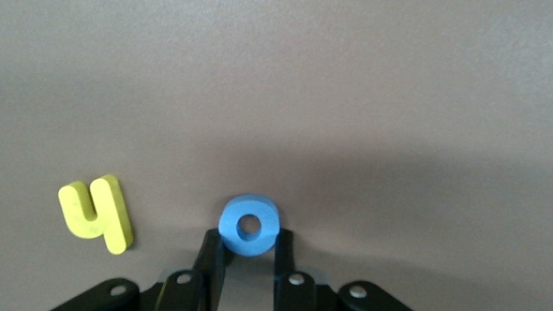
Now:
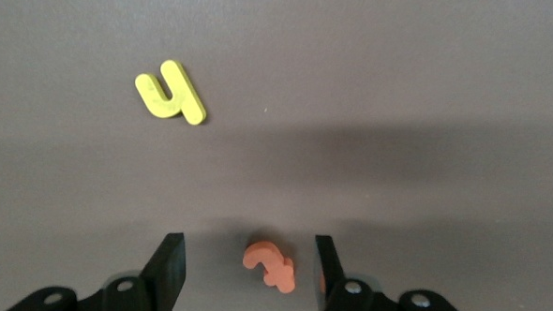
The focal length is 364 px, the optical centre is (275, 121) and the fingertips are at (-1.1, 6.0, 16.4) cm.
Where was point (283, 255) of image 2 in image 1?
out of view
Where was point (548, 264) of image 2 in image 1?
out of view
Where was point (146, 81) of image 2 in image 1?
[71, 194]
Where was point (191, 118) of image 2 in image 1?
[113, 247]
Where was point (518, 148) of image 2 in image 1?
out of view
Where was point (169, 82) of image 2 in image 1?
[96, 202]
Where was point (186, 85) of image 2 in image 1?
[114, 208]
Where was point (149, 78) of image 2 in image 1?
[75, 191]
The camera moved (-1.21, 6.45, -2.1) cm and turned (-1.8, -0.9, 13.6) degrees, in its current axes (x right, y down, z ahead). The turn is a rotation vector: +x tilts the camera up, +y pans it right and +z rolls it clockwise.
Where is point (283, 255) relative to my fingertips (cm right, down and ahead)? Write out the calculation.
Match in image 1: out of view, so can't triangulate
Estimated depth: about 19.5 cm
Right of the camera = (x - centre x) * depth / focal length = (283 - 275) * 19.5 / 364 = 0.4 cm
Down from the camera = (y - centre y) * depth / focal length = (255 - 121) * 19.5 / 364 = 7.2 cm
From the fingertips = (right, down, depth) - fingertips = (0.4, 7.2, 19.5) - (-1.1, 6.0, 16.4) = (1.5, 1.2, 3.1) cm
Would the fingertips close on that exact spot? no
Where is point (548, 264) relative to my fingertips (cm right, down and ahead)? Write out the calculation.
Match in image 1: out of view, so can't triangulate
Estimated depth: about 19.2 cm
Right of the camera: about 14.6 cm
Down from the camera: about 7.7 cm
From the fingertips = (right, down, depth) - fingertips = (14.6, 7.7, 19.2) - (-1.1, 6.0, 16.4) = (15.7, 1.7, 2.8) cm
Would the fingertips close on that exact spot? no
